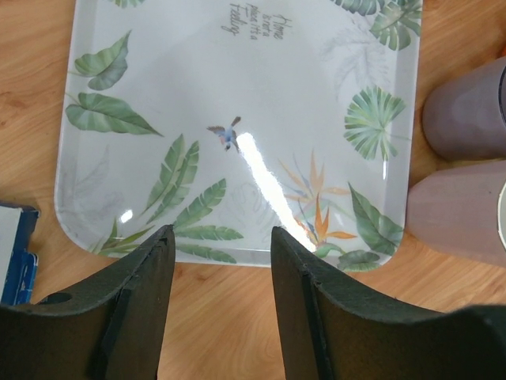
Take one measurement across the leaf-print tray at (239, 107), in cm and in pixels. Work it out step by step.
True size ≈ 31.0 cm
Opposite edges: (62, 118), (411, 136)
Size in the image = sqrt((411 - 62)^2 + (136 - 118)^2) = 349 px
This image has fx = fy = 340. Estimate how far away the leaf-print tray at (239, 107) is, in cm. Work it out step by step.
Depth = focal length * true size / size in the image = 340 * 31.0 / 349 = 30.2 cm
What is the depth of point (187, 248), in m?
0.286
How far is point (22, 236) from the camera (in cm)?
24.8
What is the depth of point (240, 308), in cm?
30.5
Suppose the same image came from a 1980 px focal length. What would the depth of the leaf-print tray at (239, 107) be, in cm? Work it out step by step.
Depth = focal length * true size / size in the image = 1980 * 31.0 / 349 = 175.9 cm
